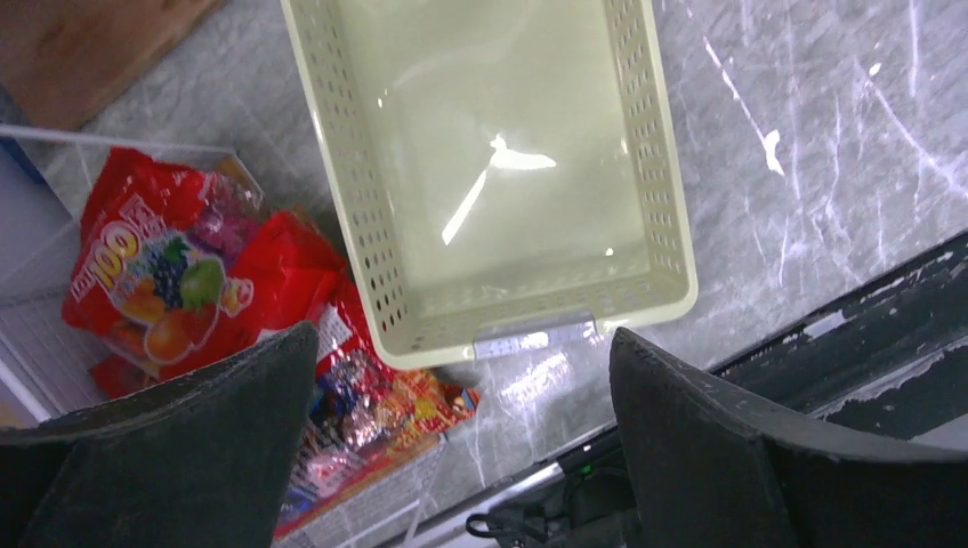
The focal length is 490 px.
Query: Does the green basket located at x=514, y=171 lie closer than 0.5 meters to the tips of the claw? Return a boolean.
Result: true
